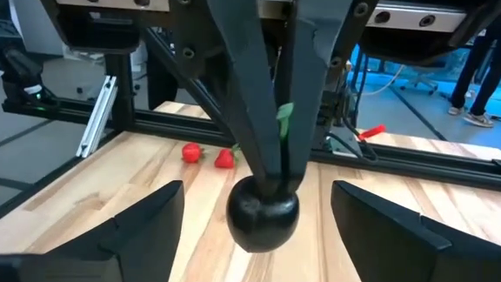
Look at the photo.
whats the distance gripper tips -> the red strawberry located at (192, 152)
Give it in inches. Looks like 14.1 inches.
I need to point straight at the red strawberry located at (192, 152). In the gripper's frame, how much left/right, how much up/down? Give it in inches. It's 3.4 inches left and 4.7 inches down.
